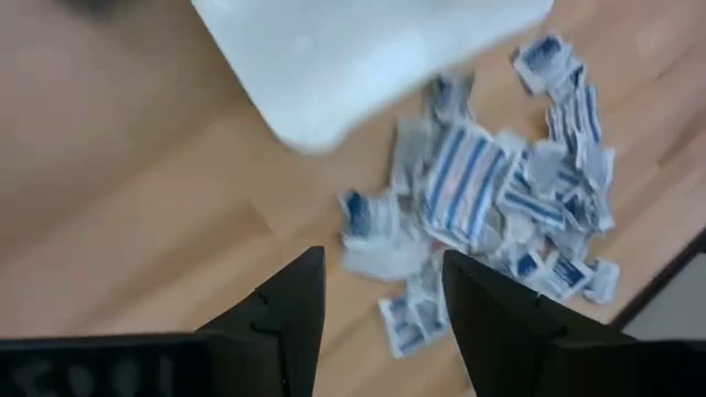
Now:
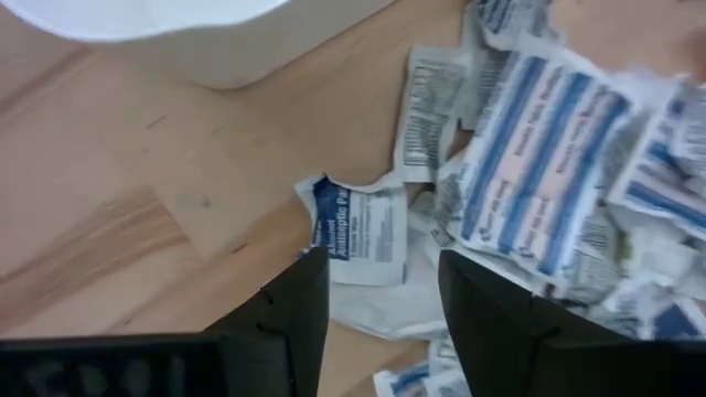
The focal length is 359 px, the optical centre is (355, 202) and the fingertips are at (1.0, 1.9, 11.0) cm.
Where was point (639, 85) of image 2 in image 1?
[509, 143]
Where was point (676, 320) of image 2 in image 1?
[528, 260]
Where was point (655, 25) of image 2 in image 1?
[517, 108]
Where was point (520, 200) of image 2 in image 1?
[455, 202]
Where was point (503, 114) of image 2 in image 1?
[446, 157]
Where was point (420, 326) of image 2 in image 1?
[403, 273]
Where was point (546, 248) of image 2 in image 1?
[468, 226]
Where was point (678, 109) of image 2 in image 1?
[526, 156]
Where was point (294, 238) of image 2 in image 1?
[335, 227]
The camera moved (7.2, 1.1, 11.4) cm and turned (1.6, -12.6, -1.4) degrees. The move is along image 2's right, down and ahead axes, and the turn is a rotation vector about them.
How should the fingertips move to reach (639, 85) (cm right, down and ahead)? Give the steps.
Match in image 1: (509, 143)
Lens distortion: small
Corrected for the turn = (509, 143) rotated by (-1.6, 12.6, 1.4) degrees = (615, 151)
Parallax in y = 151 - 85 = 66 px
Pixels from centre = 151 - 202 = -51 px
Depth = (focal length · move down - pixels from centre · move ahead) / parallax = (359 · 1.1 - (-51) · 11.4) / 66 = (394.9 - (-581.4)) / 66 = 976.3 / 66 = 14.8 cm
Right of the camera ≈ 11.9 cm
Down from the camera ≈ -4.9 cm
Offset = (right, down, depth) - fingertips = (11.9, -4.9, 14.8) - (1.0, 1.9, 11.0) = (10.9, -6.8, 3.8) cm
Between the fingers? no
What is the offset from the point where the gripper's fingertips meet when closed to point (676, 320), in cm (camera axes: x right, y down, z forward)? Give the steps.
Match in image 1: (528, 260)
Lens distortion: small
Corrected for the turn = (528, 260) rotated by (-1.6, 12.6, 1.4) degrees = (638, 286)
Parallax in x = 638 - 676 = -38 px
Pixels from centre = 638 - 355 = 283 px
Depth = (focal length · move right - pixels from centre · move ahead) / parallax = (359 · 7.2 - 283 · 11.4) / (-38) = (2584.8 - 3226.2) / (-38) = -641.4 / (-38) = 16.9 cm
Right of the camera ≈ 15.3 cm
Down from the camera ≈ 5.6 cm
Offset = (right, down, depth) - fingertips = (15.3, 5.6, 16.9) - (1.0, 1.9, 11.0) = (14.3, 3.7, 5.9) cm
Between the fingers? no
